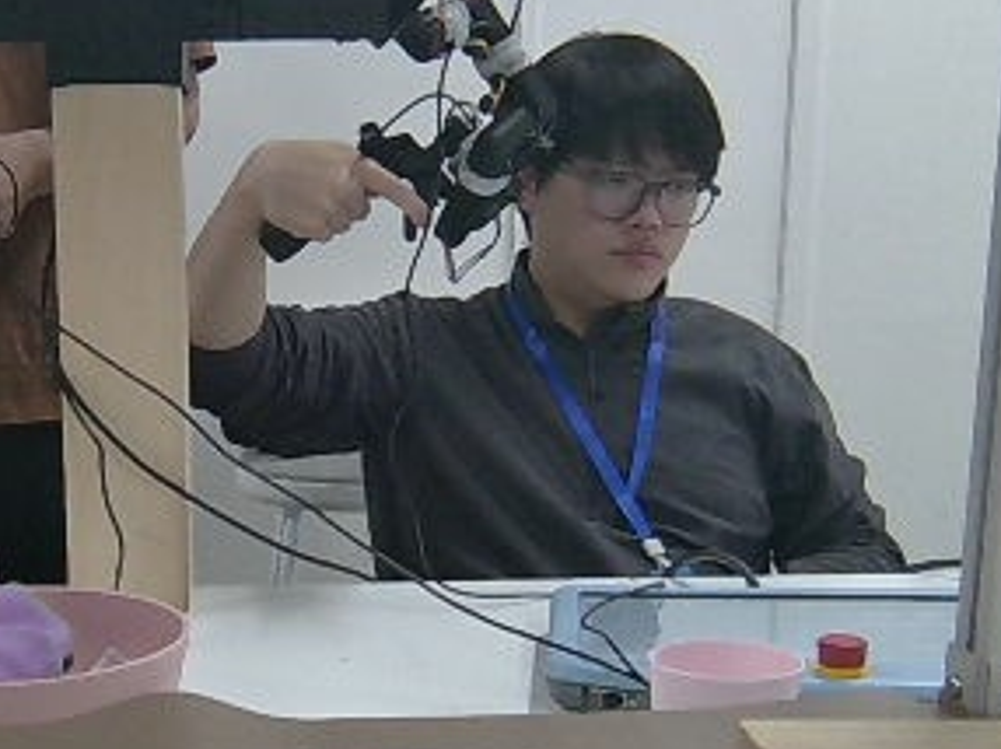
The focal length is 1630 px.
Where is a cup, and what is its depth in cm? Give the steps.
Pixel: (694, 670)
Edge pixels: (649, 675), (803, 675)
Apparent size = 803 - 649 = 154 px
Physical size ≈ 7.4 cm
Depth = focal length × physical size / apparent size = 1630 × 7.4 / 154 = 78.3 cm
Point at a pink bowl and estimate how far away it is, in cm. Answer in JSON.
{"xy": [117, 624], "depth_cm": 89.6}
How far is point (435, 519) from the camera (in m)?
1.605
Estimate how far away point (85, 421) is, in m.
1.225
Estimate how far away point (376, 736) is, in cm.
63.5
